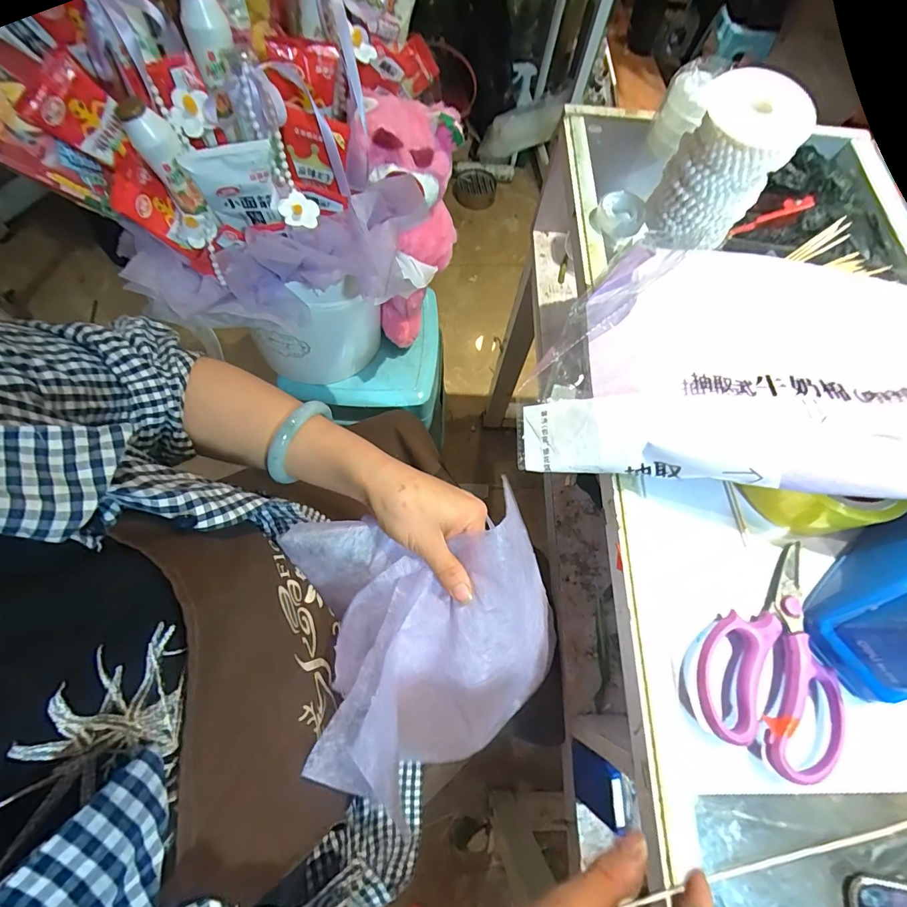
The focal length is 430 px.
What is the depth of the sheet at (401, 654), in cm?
33.1
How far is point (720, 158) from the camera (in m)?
0.370
